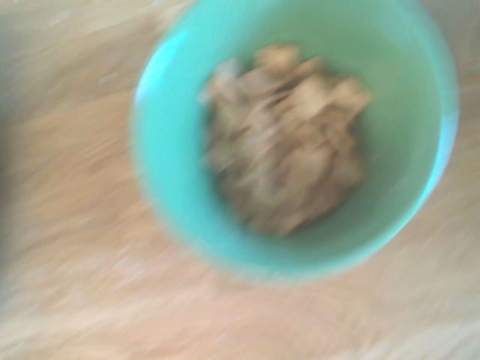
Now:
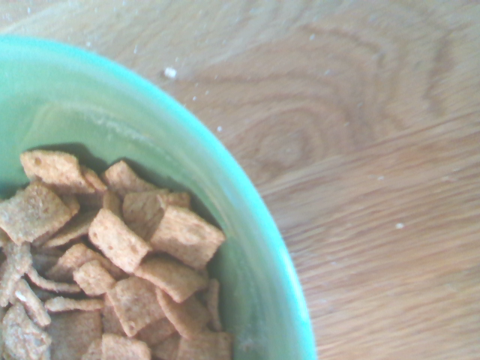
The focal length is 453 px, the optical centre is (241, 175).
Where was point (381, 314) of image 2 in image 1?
[458, 157]
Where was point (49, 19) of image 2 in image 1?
out of view
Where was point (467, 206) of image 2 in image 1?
out of view
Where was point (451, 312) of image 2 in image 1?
out of view
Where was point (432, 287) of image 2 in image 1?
out of view
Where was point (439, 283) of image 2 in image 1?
out of view
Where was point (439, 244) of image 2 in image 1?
out of view
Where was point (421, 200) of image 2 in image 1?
out of view
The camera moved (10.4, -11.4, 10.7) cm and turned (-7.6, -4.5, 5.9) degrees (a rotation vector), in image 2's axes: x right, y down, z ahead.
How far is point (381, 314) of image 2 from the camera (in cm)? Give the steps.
In image 1: (458, 157)
Lens distortion: small
Corrected for the turn = (458, 157) rotated by (7.6, 4.5, -5.9) degrees = (502, 68)
Parallax in y = 68 − 314 = -246 px
Pixels from centre = 68 − 175 = -107 px
Depth = (focal length × move down − pixels from centre × move ahead) ÷ parallax = (453 × (-11.4) − (-107) × 10.7) ÷ (-246) = (-5164.2 − (-1144.9)) ÷ (-246) = -4019.3 ÷ (-246) = 16.3 cm
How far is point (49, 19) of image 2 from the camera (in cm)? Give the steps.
In image 1: out of view, so can't triangulate
Estimated depth ≈ 19.3 cm
